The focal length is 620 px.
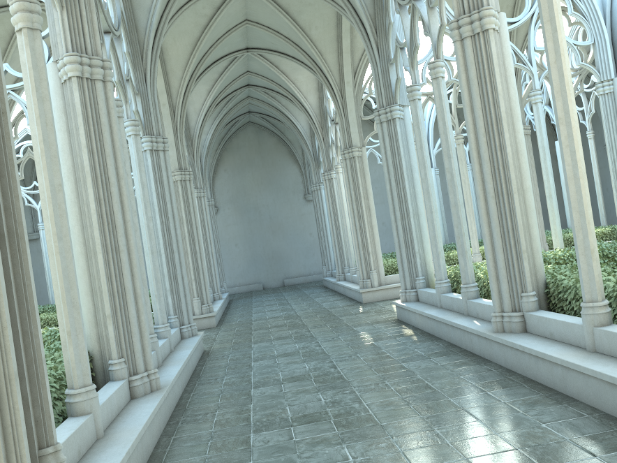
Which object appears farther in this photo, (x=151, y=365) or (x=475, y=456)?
(x=151, y=365)

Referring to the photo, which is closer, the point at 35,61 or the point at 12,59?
the point at 35,61

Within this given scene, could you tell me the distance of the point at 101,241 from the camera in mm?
6579

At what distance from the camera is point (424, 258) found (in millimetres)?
11766

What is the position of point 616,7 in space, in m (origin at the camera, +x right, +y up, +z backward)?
(6.13, 4.45, -12.27)

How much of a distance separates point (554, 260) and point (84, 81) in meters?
8.29

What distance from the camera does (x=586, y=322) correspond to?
5.59m

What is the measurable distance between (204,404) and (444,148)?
4.85 metres

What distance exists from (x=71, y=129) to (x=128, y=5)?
513 centimetres

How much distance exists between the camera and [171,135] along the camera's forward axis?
52.0 feet

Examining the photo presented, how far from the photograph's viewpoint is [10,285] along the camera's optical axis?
3389 mm

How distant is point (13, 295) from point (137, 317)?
3516 millimetres

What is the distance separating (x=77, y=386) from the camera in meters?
5.11

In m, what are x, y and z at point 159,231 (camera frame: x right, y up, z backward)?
(-2.67, 0.00, -11.15)

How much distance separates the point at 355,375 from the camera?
7716 mm

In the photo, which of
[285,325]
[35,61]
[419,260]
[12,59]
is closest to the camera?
[35,61]

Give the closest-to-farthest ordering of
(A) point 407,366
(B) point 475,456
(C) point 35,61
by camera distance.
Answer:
(B) point 475,456 → (C) point 35,61 → (A) point 407,366

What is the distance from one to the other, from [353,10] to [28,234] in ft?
69.1

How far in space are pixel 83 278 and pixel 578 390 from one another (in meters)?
5.07

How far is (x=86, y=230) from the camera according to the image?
21.9ft

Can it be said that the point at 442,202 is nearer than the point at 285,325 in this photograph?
No

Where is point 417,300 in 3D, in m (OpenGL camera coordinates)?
(2.04, -1.30, -11.56)

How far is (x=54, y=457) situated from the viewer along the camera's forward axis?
3.43 metres
